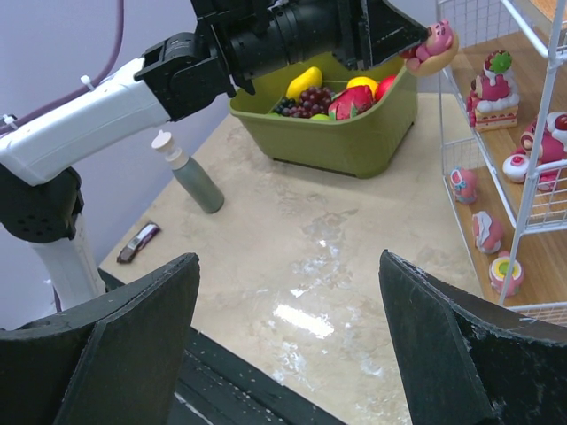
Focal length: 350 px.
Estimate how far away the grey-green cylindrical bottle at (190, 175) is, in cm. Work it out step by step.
Actual size ≈ 21.1 cm
Opposite edges: (157, 136), (219, 208)
Apparent size = √((219 − 157)² + (208 − 136)²) = 95 px
Distance from the camera = focal length × actual size / apparent size = 350 × 21.1 / 95 = 77.7 cm
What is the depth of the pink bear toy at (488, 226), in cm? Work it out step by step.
Actual size ≈ 6.1 cm
Opposite edges: (488, 212), (488, 253)
Apparent size = 253 − 212 = 41 px
Distance from the camera = focal length × actual size / apparent size = 350 × 6.1 / 41 = 52.1 cm
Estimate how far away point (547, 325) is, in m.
0.073
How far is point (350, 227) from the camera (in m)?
0.659
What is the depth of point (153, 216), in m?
0.920
